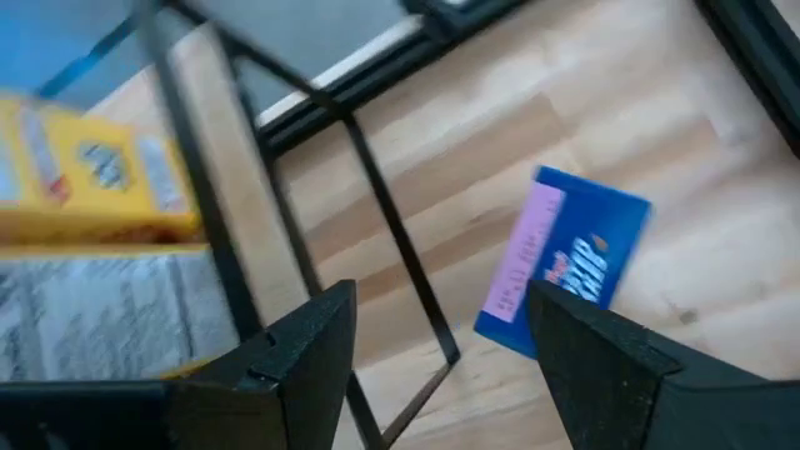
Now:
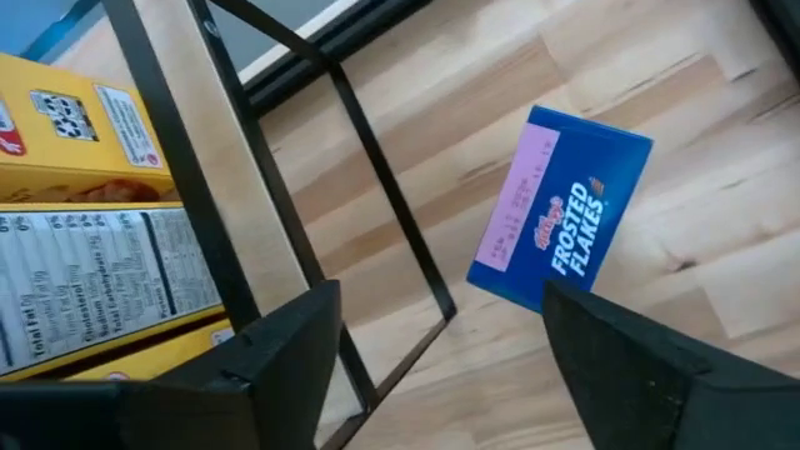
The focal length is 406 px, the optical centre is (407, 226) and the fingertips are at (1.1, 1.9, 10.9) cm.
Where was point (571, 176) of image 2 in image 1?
[574, 233]
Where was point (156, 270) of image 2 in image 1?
[178, 315]
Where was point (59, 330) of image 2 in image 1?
[89, 372]
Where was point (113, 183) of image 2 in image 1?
[142, 226]
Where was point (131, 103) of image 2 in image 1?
[161, 150]
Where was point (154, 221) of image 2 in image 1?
[179, 266]
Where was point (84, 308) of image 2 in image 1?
[112, 351]
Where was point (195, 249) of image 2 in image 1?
[215, 292]
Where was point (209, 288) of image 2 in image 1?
[226, 329]
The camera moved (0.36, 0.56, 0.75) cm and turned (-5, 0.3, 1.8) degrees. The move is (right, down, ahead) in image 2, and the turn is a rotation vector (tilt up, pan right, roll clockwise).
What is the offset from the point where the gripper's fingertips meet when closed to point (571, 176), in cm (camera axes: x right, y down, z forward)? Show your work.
In image 1: (574, 233)
Lens distortion: small, but the point shifts too little to triangulate reliably
Depth: about 14.5 cm
Right of the camera = (x - centre x) * depth / focal length = (571 - 407) * 14.5 / 406 = 5.9 cm
Down from the camera = (y - centre y) * depth / focal length = (176 - 226) * 14.5 / 406 = -1.8 cm
From the fingertips = (right, down, depth) - fingertips = (5.9, -1.8, 14.5) - (1.1, 1.9, 10.9) = (4.8, -3.7, 3.6) cm
If I closed now, would that point be between the fingertips? no
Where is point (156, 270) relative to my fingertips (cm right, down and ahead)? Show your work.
In image 1: (178, 315)
Lens distortion: small
Corrected for the turn = (178, 315) rotated by (5, -0.3, -1.8) degrees = (181, 286)
Shift in x = 181 - 156 = 25 px
Pixels from centre = 181 - 407 = -226 px
Depth = (focal length * move right - pixels from centre * move ahead) / shift = (406 * 0.36 - (-226) * 0.75) / 25 = (146.16 - (-169.5)) / 25 = 315.66 / 25 = 12.6 cm
Right of the camera = (x - centre x) * depth / focal length = (156 - 407) * 12.6 / 406 = -7.8 cm
Down from the camera = (y - centre y) * depth / focal length = (270 - 226) * 12.6 / 406 = 1.4 cm
From the fingertips = (right, down, depth) - fingertips = (-7.8, 1.4, 12.6) - (1.1, 1.9, 10.9) = (-8.9, -0.5, 1.7) cm
If I closed now, would that point be between the fingertips? no
